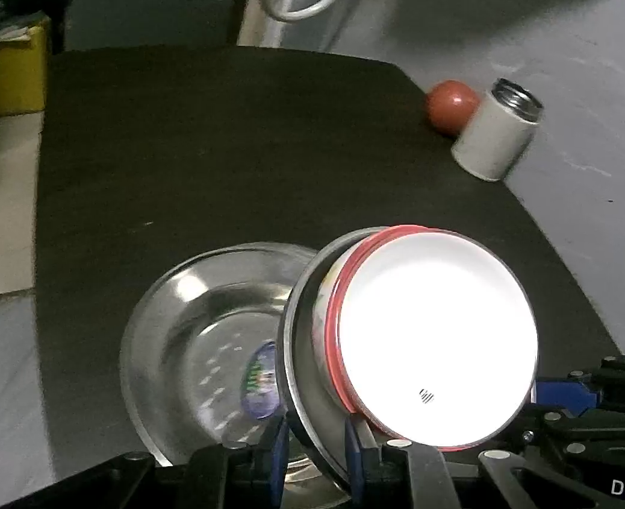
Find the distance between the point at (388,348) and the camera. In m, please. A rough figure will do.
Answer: 0.17 meters
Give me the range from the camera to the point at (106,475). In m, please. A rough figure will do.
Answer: 0.08 meters
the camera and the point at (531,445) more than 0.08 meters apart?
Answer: yes
